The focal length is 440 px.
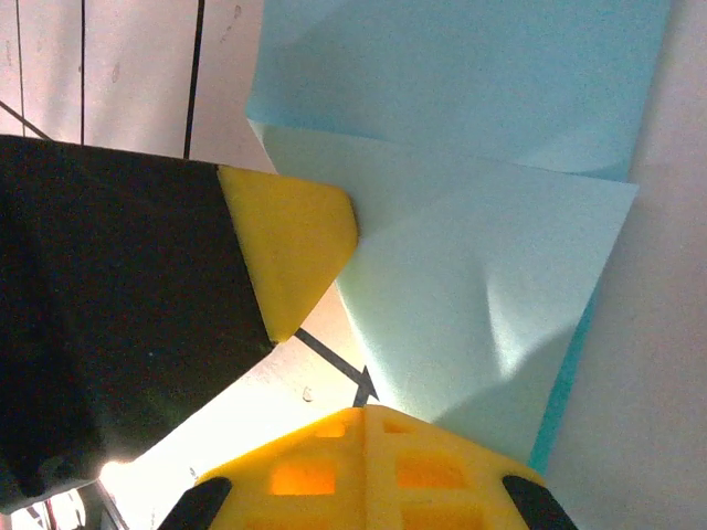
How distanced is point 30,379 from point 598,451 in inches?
3.98

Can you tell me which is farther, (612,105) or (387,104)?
(387,104)

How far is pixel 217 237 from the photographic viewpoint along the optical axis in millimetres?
76

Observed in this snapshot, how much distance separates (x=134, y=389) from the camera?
7.3 cm

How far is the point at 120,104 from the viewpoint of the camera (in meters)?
0.187

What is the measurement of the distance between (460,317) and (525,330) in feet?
0.047

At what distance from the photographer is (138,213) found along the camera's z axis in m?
0.070

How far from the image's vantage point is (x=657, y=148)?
6.8 cm

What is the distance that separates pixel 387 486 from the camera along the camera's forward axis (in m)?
0.061

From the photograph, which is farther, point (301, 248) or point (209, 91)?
point (209, 91)

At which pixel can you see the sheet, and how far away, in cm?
(474, 277), 9.2 cm

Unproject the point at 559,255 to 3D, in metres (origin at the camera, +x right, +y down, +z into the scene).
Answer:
(0.038, -0.003, 0.080)

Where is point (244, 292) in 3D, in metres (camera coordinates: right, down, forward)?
(-0.020, 0.004, 0.080)

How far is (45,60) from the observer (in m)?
0.240

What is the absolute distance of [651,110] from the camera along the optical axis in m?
0.068

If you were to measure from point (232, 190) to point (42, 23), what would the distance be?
0.807 ft

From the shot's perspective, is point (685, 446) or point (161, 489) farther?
point (161, 489)

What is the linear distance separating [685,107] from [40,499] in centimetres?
12.7
